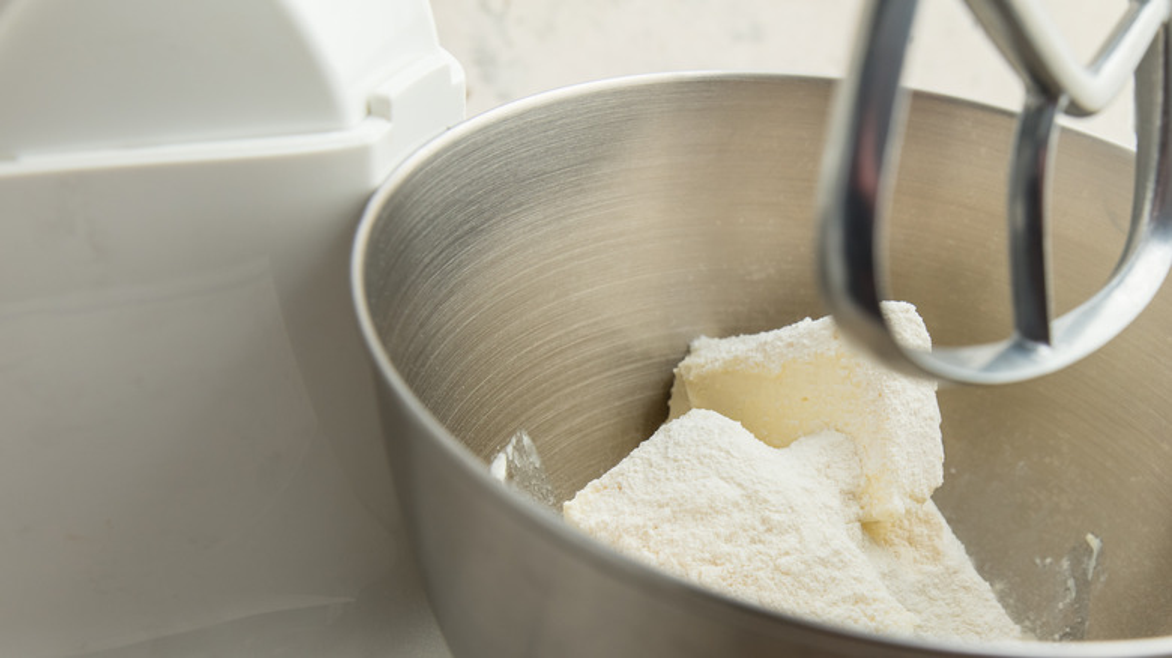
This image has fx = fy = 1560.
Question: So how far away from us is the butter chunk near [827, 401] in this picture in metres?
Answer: Depth: 0.396 m.

